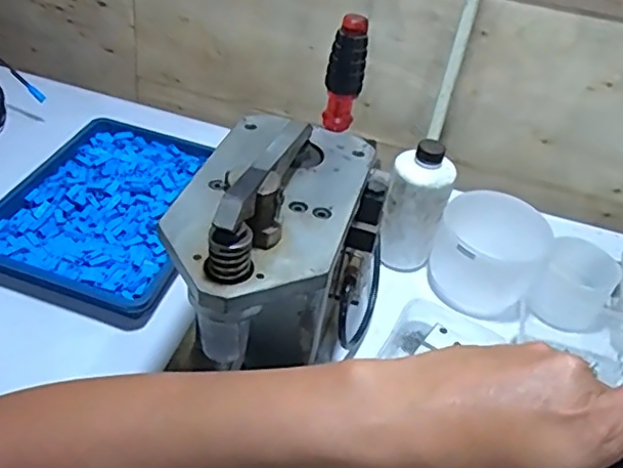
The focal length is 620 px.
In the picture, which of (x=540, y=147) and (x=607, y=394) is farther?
(x=540, y=147)

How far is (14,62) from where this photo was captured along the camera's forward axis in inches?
43.71

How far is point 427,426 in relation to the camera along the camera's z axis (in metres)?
0.276

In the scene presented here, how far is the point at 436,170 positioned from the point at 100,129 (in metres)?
0.480

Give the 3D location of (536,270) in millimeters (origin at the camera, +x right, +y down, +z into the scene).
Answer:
(257, 43, 734)

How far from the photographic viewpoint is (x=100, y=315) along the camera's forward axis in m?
0.655

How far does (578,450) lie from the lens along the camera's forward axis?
0.256 metres

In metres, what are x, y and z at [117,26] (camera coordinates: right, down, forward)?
(-0.336, -0.358, 1.051)

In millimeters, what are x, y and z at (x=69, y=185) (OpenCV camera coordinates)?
(-313, -62, 779)

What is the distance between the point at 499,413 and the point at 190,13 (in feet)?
2.960

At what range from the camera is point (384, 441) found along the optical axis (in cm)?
27.7

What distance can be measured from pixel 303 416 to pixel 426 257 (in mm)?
520

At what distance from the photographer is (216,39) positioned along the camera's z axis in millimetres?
1029

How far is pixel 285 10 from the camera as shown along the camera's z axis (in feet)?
3.171

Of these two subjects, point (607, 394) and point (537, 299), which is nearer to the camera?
point (607, 394)

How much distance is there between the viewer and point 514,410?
26.9 cm

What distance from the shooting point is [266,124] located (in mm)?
595

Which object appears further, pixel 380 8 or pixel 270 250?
pixel 380 8

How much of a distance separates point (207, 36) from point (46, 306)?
1.837 feet

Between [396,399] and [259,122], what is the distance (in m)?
0.368

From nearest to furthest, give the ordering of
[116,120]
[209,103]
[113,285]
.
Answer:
[113,285]
[116,120]
[209,103]

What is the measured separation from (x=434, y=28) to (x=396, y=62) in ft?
0.246

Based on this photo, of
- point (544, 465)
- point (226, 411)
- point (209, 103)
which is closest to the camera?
point (544, 465)
